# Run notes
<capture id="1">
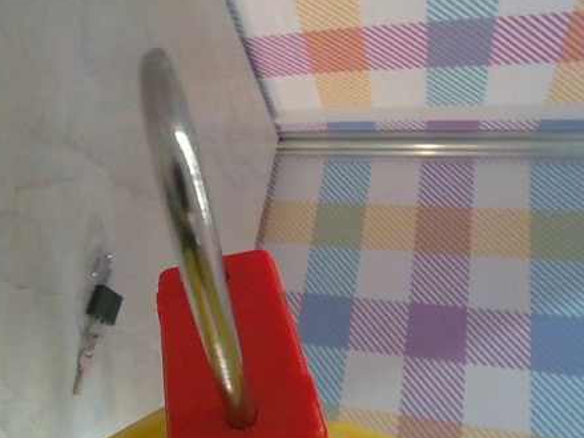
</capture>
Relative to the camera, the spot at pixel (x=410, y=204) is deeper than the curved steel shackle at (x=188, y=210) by 87 cm.
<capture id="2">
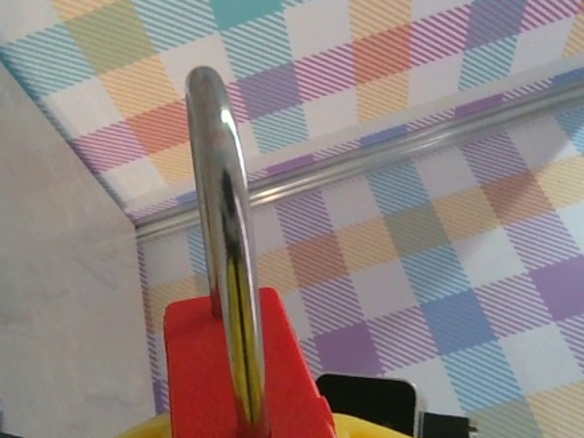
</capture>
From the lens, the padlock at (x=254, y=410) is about 7 cm away.
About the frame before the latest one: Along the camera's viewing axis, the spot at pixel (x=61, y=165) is 41 cm out.
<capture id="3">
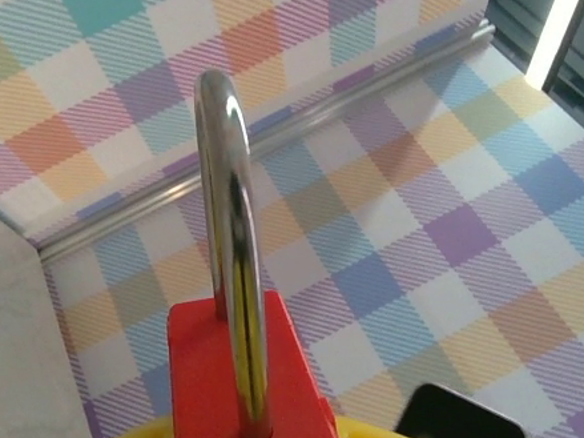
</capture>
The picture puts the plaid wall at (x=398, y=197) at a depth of 93 cm.
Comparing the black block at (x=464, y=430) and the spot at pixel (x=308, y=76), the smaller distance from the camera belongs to the black block at (x=464, y=430).
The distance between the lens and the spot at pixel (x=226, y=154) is 6 cm.
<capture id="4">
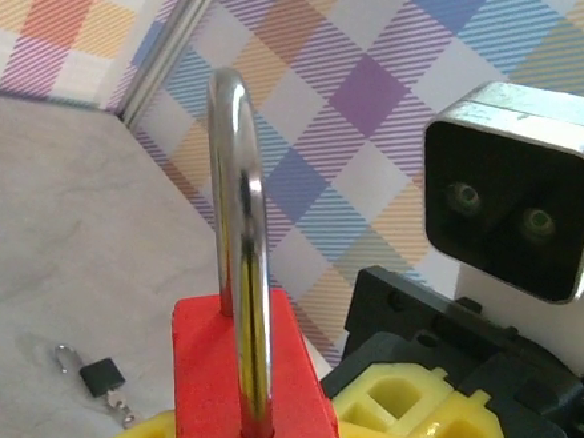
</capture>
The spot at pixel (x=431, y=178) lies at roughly 14 cm from the camera.
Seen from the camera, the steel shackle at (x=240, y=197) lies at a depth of 6 cm.
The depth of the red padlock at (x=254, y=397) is 6 cm.
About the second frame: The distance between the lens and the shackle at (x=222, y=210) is 6 cm.
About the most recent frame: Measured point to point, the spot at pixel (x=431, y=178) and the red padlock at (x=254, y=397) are 9 cm apart.
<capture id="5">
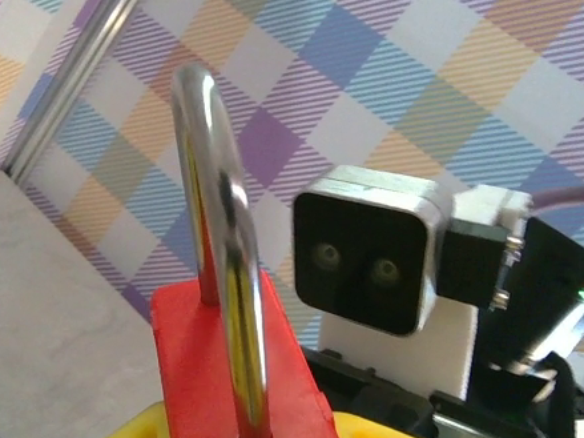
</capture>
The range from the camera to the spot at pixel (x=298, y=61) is 77 cm.
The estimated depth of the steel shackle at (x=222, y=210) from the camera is 6 cm.
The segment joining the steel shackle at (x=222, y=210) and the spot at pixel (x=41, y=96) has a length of 92 cm.
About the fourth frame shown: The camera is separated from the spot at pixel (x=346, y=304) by 81 cm.
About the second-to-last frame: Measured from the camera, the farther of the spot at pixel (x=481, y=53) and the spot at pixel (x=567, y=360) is the spot at pixel (x=481, y=53).
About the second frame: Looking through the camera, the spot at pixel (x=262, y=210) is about 98 cm away.
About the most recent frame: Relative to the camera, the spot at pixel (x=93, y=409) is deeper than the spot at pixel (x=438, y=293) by 36 cm.
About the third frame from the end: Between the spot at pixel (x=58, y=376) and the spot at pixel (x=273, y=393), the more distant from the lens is the spot at pixel (x=58, y=376).
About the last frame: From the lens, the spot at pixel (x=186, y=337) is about 8 cm away.
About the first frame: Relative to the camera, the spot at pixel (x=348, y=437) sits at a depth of 8 cm.
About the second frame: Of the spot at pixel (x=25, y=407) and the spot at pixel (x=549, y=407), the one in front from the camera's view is the spot at pixel (x=25, y=407).
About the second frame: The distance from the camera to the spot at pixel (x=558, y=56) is 92 cm.
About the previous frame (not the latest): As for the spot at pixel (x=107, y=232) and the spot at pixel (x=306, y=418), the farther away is the spot at pixel (x=107, y=232).
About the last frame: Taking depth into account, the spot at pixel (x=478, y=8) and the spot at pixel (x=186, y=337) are 74 cm apart.
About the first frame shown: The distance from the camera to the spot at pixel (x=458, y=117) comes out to 91 cm.
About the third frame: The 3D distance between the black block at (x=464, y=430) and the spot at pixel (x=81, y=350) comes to 81 cm.
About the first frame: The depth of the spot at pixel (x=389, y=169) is 97 cm.
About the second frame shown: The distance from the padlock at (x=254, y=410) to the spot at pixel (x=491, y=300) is 83 cm.
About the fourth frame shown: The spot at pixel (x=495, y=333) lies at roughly 15 cm from the camera.
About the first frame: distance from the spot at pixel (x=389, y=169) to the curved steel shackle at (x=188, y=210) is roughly 93 cm
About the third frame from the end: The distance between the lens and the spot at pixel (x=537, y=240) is 86 cm.
